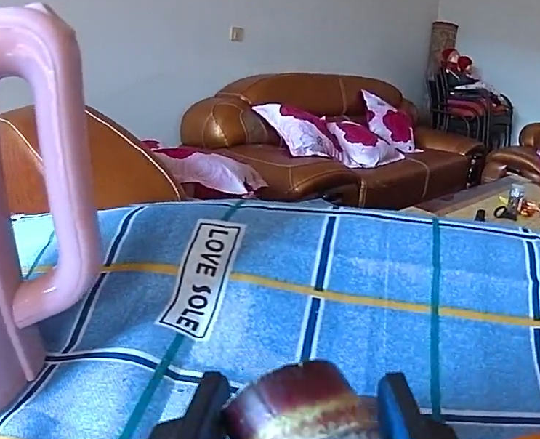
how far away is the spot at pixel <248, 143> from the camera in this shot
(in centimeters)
Maybe 228.3 cm.
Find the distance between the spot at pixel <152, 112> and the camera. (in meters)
Somewhere near 2.311 m.
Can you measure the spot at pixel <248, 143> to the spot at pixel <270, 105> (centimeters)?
Approximately 24.5 cm.
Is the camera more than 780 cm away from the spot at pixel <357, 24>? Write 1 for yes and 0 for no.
0
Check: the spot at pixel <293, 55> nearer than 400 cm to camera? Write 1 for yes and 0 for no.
1
